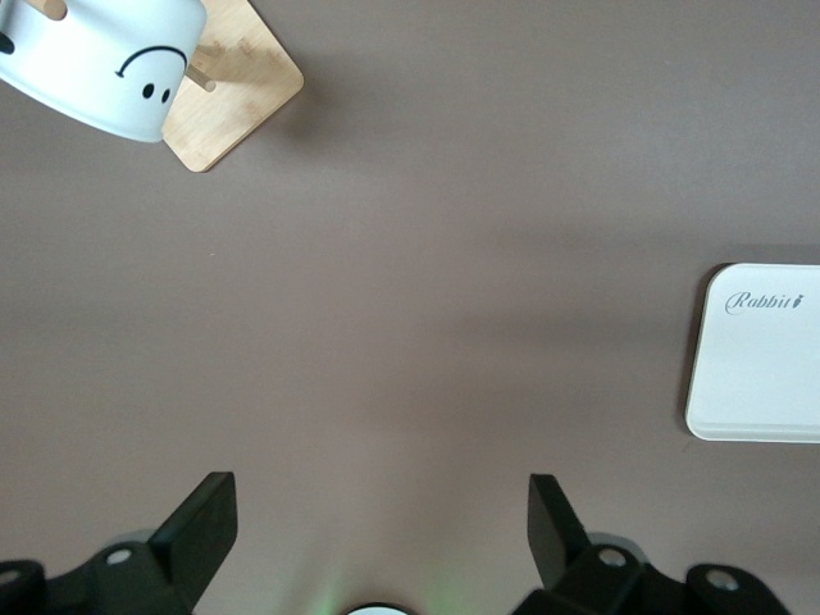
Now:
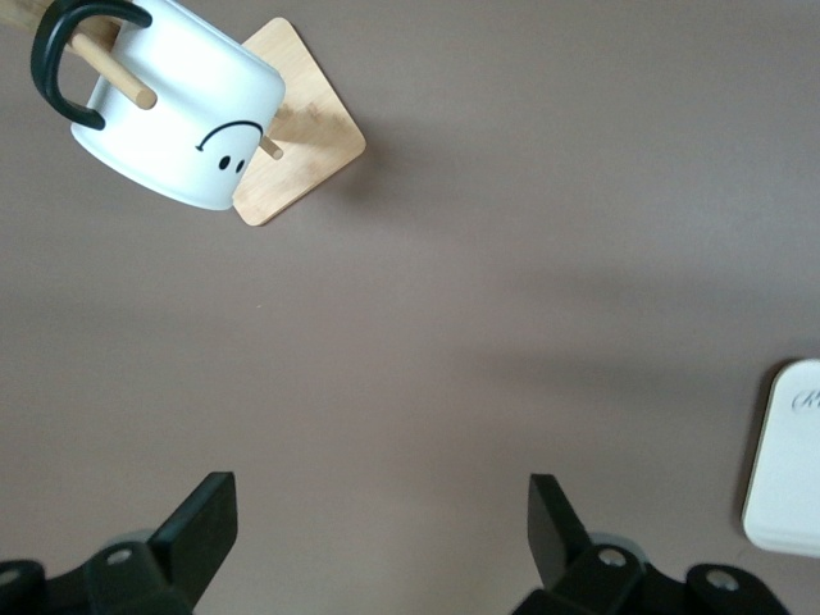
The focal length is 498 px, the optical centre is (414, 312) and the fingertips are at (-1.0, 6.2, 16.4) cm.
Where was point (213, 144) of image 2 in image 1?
[134, 70]
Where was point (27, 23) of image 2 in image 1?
out of view
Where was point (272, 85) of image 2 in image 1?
[191, 9]
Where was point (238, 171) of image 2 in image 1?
[164, 101]
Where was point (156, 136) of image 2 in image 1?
[73, 60]
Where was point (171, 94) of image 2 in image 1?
[84, 12]
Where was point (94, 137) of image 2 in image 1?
[5, 63]
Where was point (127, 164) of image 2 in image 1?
[44, 91]
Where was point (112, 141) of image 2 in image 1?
[25, 68]
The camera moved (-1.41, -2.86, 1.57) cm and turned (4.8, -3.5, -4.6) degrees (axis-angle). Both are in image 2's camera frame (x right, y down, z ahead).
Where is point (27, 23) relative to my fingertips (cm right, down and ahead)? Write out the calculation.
In image 1: out of view, so can't triangulate
Depth ~ 23.1 cm
Right of the camera = (x - centre x) * depth / focal length = (27 - 414) * 23.1 / 498 = -18.0 cm
Down from the camera = (y - centre y) * depth / focal length = (23 - 312) * 23.1 / 498 = -13.4 cm
From the fingertips = (right, down, depth) - fingertips = (-18.0, -13.4, 23.1) - (-1.0, 6.2, 16.4) = (-17.0, -19.6, 6.7) cm
Is that point where the fingertips would close? no
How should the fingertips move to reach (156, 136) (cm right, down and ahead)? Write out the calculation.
In image 1: (73, 60)
Lens distortion: small
With the camera's turn undone = (73, 60) rotated by (-4.8, 3.5, 4.6) degrees = (146, 95)
Parallax in y = 95 - 136 = -41 px
Pixels from centre = 95 - 312 = -217 px
Depth = (focal length * move down - pixels from centre * move ahead) / parallax = (498 * (-2.86) - (-217) * 1.57) / (-41) = (-1424.28 - (-340.69)) / (-41) = -1083.59 / (-41) = 26.4 cm
Right of the camera = (x - centre x) * depth / focal length = (156 - 414) * 26.4 / 498 = -13.7 cm
Down from the camera = (y - centre y) * depth / focal length = (136 - 312) * 26.4 / 498 = -9.3 cm
From the fingertips = (right, down, depth) - fingertips = (-13.7, -9.3, 26.4) - (-1.0, 6.2, 16.4) = (-12.7, -15.5, 10.0) cm
Is that point where the fingertips would close? no
